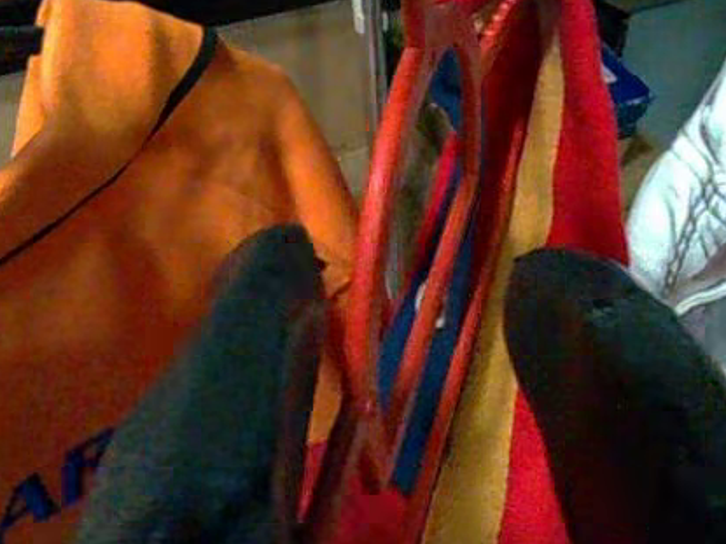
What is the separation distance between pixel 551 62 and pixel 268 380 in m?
0.115

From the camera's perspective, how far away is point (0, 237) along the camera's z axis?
0.177 metres

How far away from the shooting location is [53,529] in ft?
0.787

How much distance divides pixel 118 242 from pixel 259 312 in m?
0.151

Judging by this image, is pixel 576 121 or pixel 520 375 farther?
pixel 576 121

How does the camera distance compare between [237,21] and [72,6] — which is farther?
[237,21]

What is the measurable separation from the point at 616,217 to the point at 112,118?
137 mm

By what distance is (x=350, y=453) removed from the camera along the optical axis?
0.102 m

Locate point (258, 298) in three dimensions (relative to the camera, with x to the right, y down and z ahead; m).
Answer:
(-0.011, 0.003, 0.078)

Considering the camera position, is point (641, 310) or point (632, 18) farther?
point (632, 18)

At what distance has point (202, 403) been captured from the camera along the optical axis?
63 mm

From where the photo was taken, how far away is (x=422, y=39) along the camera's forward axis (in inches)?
3.97

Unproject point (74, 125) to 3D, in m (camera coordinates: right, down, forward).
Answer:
(-0.077, -0.039, 0.187)

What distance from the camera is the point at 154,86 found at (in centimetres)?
20.8

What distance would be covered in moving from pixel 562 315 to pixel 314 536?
3.8cm

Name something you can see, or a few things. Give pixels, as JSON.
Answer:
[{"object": "red hanger", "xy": [397, 163]}]

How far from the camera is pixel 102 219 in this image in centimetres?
20.7

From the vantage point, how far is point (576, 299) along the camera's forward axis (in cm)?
8.1
